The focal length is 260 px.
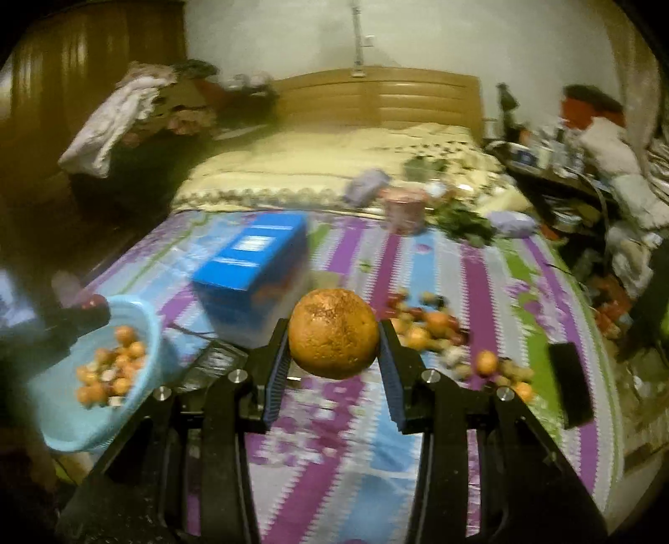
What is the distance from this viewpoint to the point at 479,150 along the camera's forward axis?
1054mm

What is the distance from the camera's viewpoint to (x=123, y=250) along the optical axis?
3.182ft

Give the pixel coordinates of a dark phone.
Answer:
[571,387]

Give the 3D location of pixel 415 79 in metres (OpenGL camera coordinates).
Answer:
(0.536, 1.180, -1.244)

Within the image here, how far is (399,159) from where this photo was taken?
0.959 meters

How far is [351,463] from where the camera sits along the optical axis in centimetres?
24.2

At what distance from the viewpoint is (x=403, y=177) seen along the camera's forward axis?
0.809 meters

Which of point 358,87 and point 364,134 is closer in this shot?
point 364,134

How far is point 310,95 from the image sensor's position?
4.902ft

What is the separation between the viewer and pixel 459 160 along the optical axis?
793mm

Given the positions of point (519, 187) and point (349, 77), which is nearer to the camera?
point (519, 187)

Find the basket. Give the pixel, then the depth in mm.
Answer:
[138, 309], 372 mm

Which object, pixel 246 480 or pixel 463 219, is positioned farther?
pixel 463 219

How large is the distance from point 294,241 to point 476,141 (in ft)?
5.191

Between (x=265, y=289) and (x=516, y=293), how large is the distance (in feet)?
1.520

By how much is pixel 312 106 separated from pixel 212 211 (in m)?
1.148

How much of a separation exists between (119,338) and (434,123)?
1.637 metres

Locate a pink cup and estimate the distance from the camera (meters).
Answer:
[403, 211], 0.603 meters

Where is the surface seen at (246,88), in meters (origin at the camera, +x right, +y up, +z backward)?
(-0.580, 1.222, -1.391)

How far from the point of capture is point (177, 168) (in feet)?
3.864
